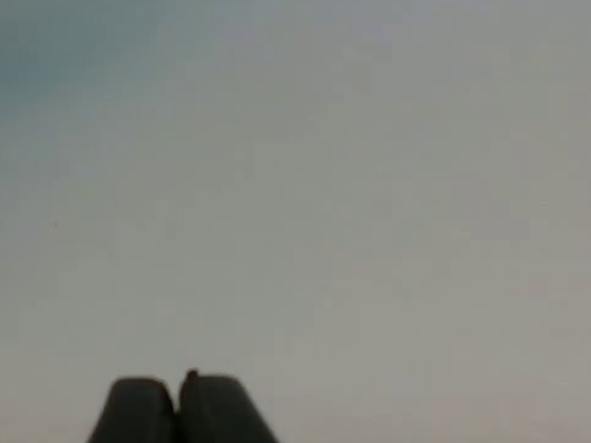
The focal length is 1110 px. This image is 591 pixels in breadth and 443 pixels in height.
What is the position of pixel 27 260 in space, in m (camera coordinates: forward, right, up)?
(0.387, -0.094, -0.014)

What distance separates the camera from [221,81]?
1.639 ft

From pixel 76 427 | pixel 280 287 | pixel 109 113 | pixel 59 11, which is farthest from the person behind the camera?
pixel 59 11

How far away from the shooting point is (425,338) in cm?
38.6

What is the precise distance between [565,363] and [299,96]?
0.568 ft

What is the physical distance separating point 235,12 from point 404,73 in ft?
0.297

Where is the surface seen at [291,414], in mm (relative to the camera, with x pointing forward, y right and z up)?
(350, -2, -59)

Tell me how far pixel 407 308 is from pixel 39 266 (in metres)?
0.128

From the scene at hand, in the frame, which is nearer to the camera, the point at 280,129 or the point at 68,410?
the point at 68,410

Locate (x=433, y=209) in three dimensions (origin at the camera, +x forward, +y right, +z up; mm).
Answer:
(443, 52, 5)

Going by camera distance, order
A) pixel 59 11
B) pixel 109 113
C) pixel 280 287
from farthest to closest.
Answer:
pixel 59 11
pixel 109 113
pixel 280 287

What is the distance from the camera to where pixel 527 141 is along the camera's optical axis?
490 mm

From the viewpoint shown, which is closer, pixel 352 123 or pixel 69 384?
pixel 69 384

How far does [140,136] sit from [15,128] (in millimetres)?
52

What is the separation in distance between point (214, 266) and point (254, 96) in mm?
119

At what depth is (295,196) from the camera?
439 mm

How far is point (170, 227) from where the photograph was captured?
41.3 cm

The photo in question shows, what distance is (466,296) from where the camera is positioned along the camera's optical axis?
1.331 feet

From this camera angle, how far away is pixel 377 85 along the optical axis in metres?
0.513

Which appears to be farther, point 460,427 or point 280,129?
point 280,129

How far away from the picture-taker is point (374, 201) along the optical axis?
0.443 metres

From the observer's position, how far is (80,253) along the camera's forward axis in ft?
1.292

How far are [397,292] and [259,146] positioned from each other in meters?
0.096
